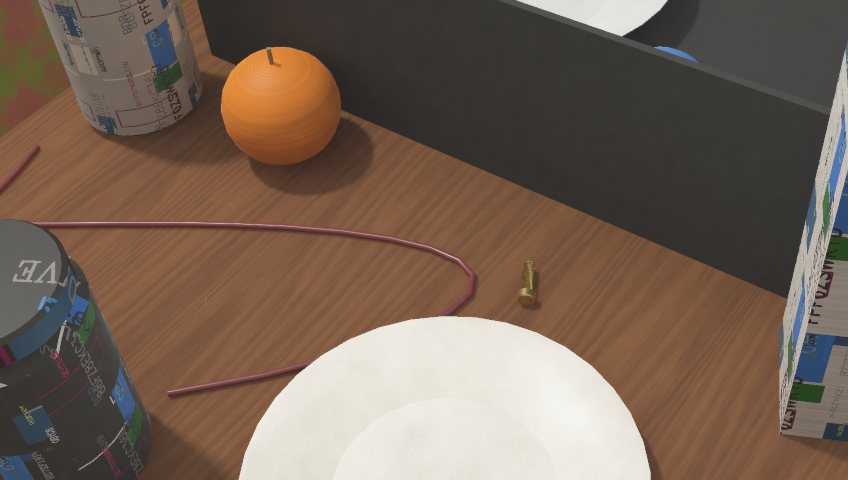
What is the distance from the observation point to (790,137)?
1.663 ft

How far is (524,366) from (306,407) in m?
0.10

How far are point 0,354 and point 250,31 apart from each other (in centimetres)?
31.6

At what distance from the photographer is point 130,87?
662 mm

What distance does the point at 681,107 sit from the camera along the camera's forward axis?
0.53 meters

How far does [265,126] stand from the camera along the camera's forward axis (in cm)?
62.7

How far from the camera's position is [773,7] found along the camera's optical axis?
0.72m

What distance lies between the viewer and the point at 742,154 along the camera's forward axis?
530 millimetres

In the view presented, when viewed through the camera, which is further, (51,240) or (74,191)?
(74,191)

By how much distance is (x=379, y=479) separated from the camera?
20.51 inches

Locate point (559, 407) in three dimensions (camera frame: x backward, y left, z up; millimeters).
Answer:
(-531, -61, -76)

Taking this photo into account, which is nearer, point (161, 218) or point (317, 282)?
point (317, 282)

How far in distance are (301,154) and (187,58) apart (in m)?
0.10

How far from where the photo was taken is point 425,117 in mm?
652

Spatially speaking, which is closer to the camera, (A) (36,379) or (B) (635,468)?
(A) (36,379)

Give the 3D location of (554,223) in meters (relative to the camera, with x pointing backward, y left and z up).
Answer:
(-0.621, -0.069, 0.009)

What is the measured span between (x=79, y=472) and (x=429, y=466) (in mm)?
150
